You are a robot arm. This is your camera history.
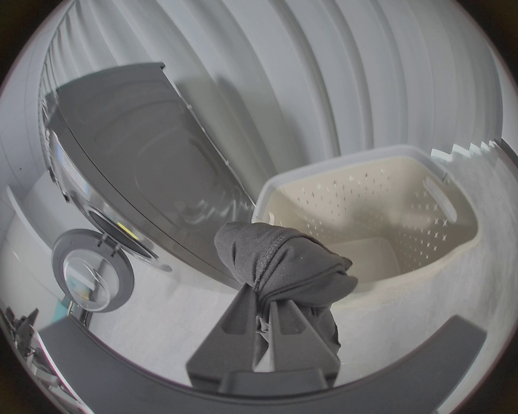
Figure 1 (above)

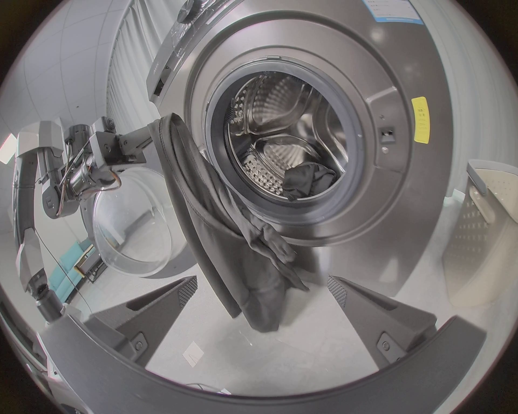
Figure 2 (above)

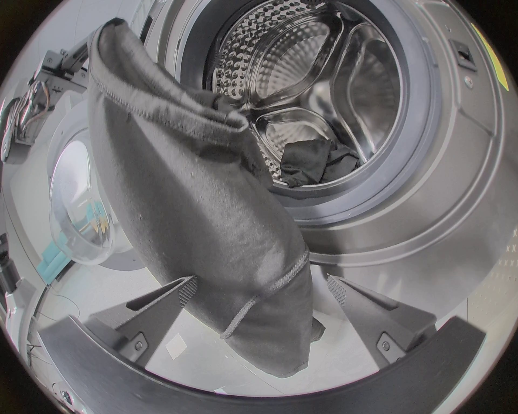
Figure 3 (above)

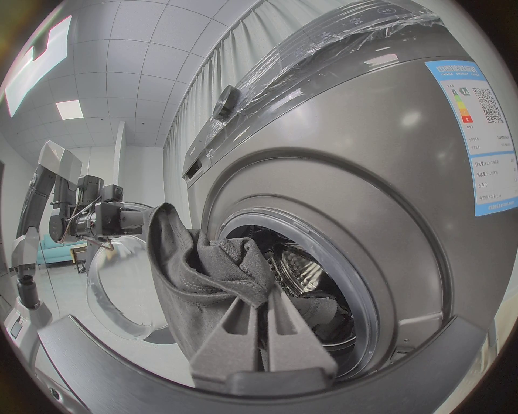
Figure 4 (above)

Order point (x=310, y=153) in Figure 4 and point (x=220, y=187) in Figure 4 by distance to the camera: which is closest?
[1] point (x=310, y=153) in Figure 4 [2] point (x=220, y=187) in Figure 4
1
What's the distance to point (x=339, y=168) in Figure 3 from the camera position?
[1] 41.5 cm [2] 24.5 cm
2
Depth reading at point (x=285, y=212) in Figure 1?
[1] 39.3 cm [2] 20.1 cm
1
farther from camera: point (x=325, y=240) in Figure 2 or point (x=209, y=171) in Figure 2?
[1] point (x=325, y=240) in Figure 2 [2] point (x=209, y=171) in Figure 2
1
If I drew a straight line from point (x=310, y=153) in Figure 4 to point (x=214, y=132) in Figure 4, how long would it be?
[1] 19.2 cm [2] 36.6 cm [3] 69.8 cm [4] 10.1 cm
1
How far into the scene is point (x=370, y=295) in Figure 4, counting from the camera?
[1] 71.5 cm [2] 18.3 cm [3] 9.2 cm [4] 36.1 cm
3
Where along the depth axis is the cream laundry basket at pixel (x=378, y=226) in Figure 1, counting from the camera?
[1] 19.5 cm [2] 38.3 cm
2
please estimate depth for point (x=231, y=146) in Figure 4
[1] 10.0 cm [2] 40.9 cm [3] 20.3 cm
3
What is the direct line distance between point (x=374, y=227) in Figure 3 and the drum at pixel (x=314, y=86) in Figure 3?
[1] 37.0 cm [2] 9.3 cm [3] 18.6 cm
1
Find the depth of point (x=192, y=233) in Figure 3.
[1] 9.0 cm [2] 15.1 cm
1
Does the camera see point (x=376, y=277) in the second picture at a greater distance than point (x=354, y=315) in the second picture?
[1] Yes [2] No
1
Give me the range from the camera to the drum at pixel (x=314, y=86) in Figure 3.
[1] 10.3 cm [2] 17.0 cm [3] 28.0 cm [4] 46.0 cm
3
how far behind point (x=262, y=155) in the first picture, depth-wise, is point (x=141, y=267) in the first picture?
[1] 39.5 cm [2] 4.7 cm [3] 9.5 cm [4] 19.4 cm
1
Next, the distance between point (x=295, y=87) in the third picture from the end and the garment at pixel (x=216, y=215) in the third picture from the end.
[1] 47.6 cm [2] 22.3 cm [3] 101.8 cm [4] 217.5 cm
1
